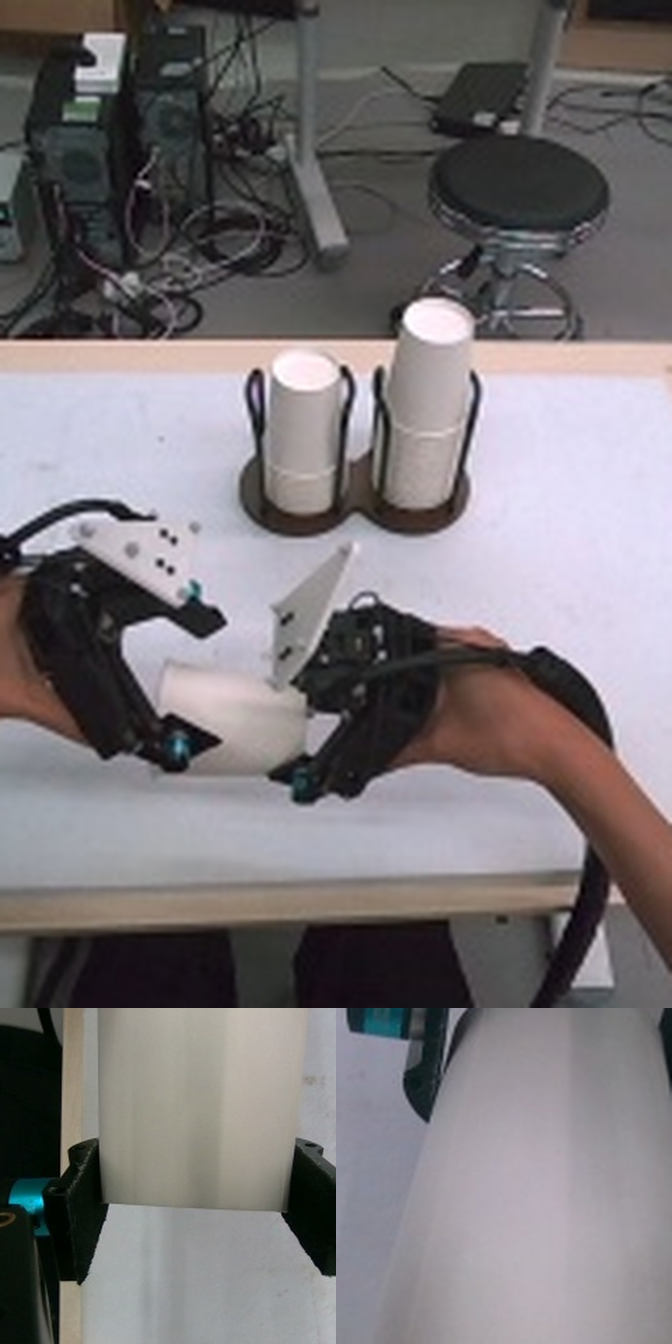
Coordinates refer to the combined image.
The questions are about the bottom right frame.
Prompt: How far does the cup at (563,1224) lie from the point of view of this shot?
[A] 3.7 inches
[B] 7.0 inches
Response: [A] 3.7 inches

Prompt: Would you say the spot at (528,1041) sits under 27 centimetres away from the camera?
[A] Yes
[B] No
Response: [A] Yes

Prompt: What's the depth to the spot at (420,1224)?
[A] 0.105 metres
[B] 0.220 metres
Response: [A] 0.105 metres

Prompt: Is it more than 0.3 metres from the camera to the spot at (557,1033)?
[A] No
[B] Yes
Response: [A] No

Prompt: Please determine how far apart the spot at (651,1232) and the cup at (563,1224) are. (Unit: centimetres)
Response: 1.6 centimetres

